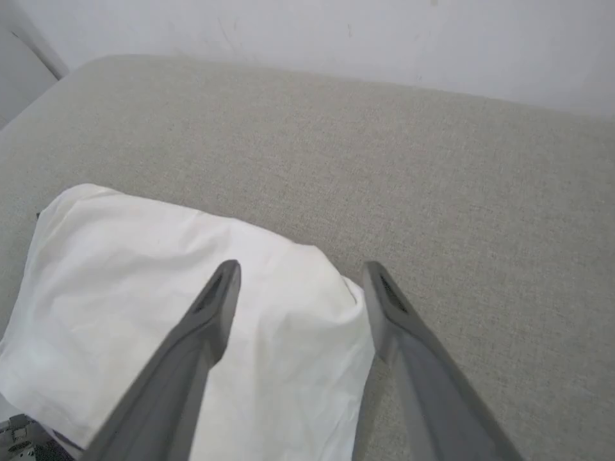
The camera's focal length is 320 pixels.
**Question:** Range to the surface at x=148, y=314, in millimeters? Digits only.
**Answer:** 253

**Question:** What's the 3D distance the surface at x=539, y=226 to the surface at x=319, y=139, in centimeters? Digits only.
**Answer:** 21.9

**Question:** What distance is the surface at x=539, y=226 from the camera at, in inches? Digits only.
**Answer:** 9.9

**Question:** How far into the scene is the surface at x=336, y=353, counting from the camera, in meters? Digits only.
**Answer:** 0.199

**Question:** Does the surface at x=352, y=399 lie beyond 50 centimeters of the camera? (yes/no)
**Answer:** no

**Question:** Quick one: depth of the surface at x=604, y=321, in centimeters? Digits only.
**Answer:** 20.9

